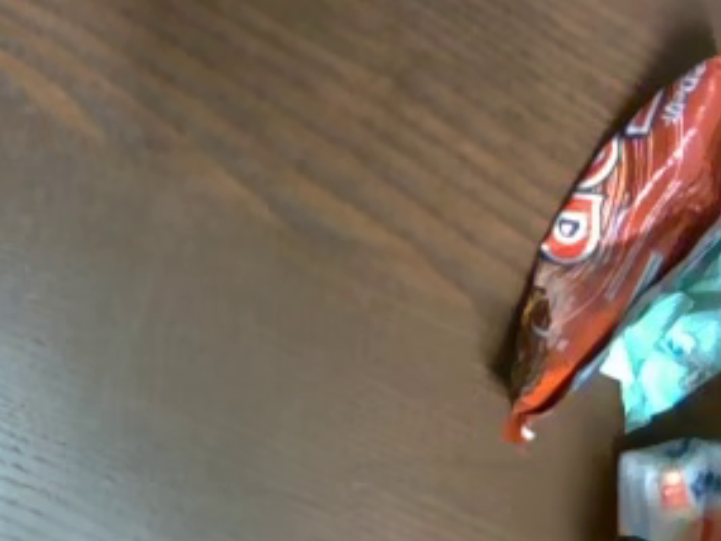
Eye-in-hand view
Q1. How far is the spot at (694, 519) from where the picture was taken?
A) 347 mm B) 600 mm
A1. A

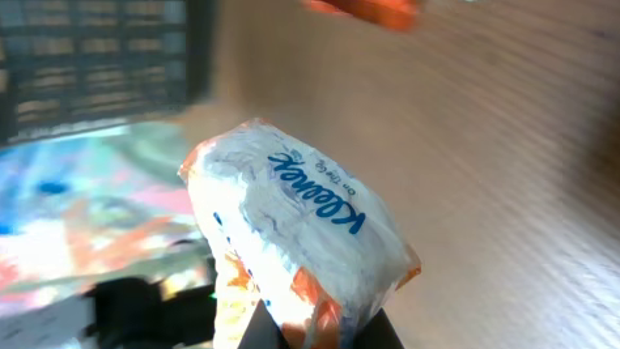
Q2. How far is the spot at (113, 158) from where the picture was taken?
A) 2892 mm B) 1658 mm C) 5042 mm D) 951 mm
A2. D

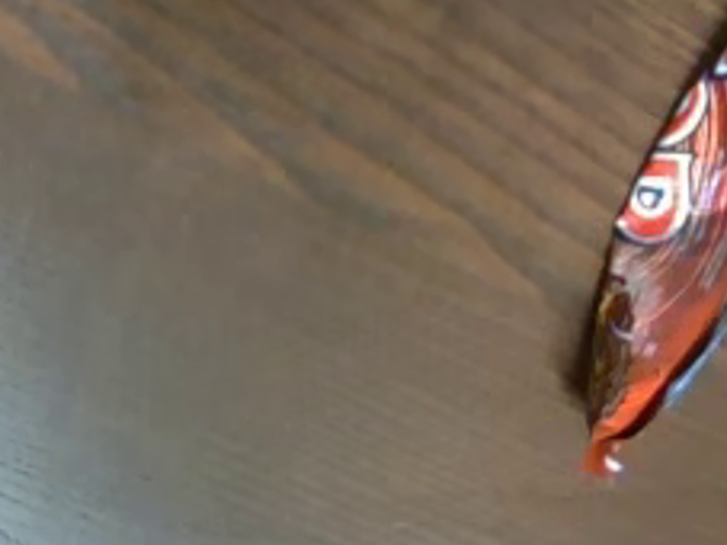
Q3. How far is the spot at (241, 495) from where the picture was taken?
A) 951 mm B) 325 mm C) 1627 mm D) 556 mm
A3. B

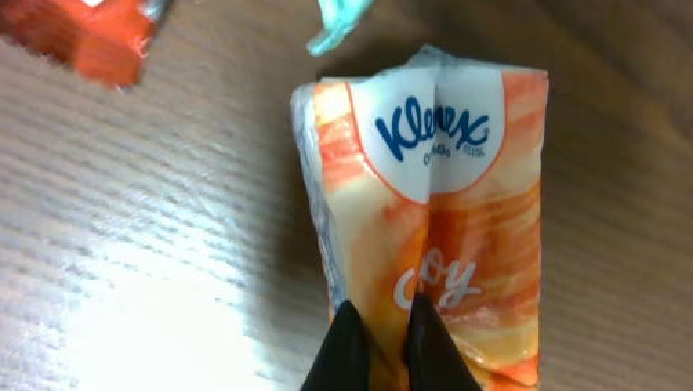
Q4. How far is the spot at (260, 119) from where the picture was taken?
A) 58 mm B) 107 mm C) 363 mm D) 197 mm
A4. B

